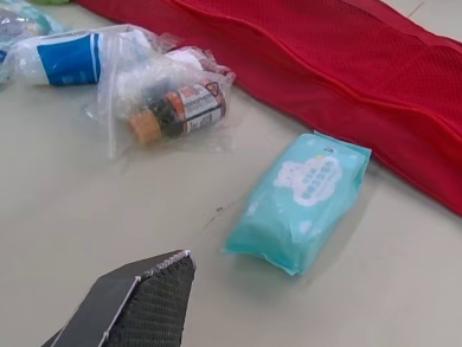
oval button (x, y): oval button not visible
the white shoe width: no white shoe visible
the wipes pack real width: 5.1 centimeters
